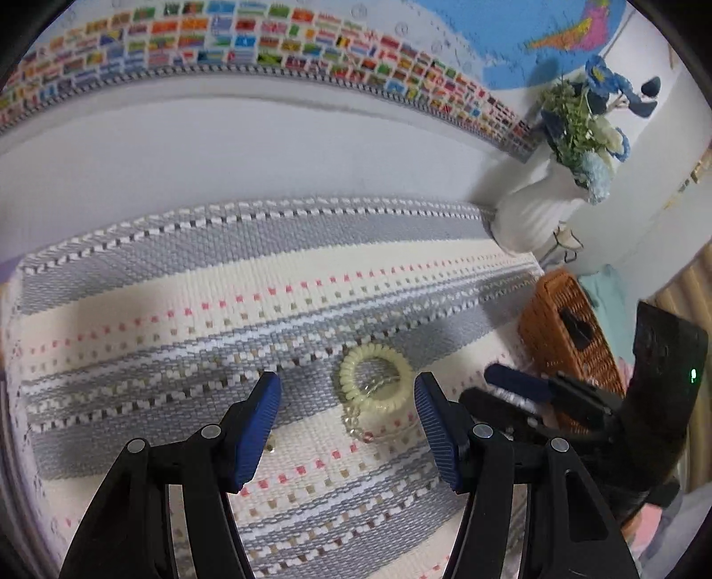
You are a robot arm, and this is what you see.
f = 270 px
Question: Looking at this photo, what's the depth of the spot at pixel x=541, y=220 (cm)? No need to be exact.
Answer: Roughly 31 cm.

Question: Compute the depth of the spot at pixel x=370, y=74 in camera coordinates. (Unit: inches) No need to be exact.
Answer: The spot at pixel x=370, y=74 sits about 6 in away.

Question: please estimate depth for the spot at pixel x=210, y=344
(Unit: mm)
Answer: It's roughly 163 mm from the lens.

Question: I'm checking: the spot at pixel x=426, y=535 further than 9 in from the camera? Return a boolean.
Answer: False

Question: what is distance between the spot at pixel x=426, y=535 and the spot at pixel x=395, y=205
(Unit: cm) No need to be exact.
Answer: I'd say 32 cm.

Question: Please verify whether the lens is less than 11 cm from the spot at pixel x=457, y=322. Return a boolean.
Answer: False

